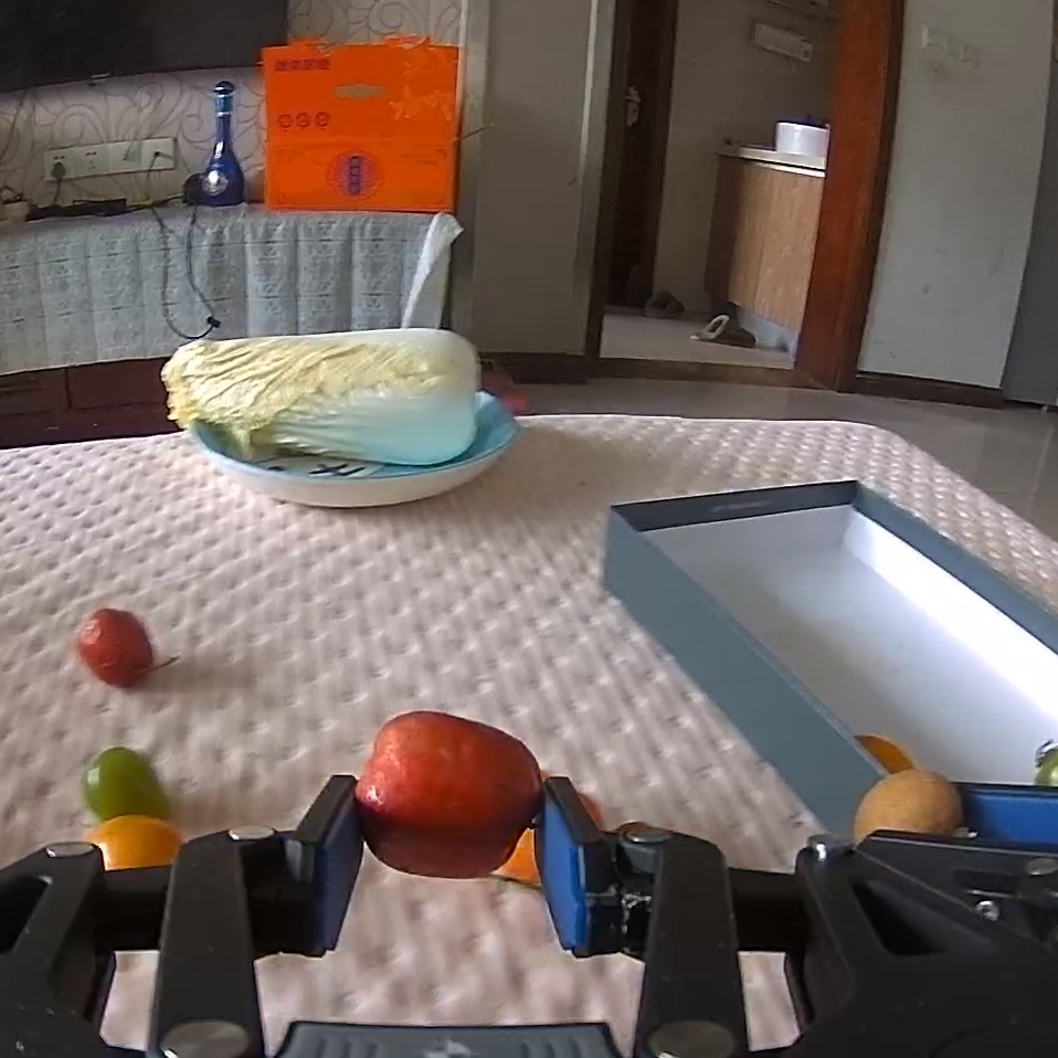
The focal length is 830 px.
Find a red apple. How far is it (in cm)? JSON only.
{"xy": [448, 793], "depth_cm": 14.1}
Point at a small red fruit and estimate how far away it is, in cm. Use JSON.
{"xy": [114, 647], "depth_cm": 30.8}
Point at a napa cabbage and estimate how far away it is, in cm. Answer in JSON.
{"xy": [332, 404], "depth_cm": 47.1}
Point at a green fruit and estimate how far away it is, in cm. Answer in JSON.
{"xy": [119, 782], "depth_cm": 24.6}
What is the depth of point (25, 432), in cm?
170.8
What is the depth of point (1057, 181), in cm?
226.0
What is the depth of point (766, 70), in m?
2.976
